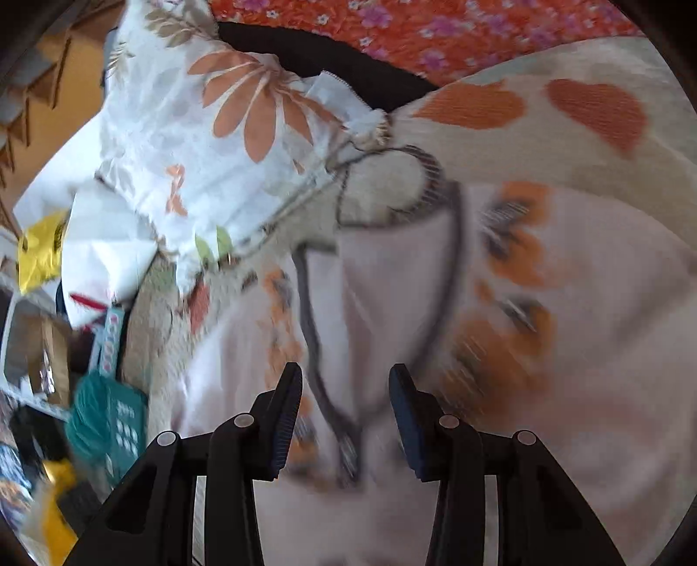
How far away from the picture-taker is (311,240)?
0.627 ft

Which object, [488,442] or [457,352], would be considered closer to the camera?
[488,442]

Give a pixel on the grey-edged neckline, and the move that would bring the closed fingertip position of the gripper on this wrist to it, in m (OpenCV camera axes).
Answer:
(314,330), offset (-0.018, -0.018, 0.025)

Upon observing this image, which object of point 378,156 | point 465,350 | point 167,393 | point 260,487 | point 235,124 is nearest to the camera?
point 465,350

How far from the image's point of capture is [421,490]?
8.5 cm

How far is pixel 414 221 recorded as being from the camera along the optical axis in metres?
0.131

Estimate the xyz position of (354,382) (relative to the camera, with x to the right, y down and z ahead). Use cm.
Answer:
(0.5, 3.9, 12.2)

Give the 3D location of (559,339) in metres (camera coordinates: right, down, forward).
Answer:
(0.077, 0.014, 0.072)

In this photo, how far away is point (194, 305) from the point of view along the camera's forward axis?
334 millimetres

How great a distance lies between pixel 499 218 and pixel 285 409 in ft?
0.383

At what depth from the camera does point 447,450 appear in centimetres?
6.5

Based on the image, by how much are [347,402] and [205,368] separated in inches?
8.39

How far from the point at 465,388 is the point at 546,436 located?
38mm

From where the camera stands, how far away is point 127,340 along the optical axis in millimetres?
523

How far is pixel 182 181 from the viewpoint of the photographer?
0.237m

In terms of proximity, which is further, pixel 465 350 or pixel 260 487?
pixel 260 487

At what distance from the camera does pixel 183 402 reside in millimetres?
283

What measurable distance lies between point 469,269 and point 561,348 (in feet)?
0.165
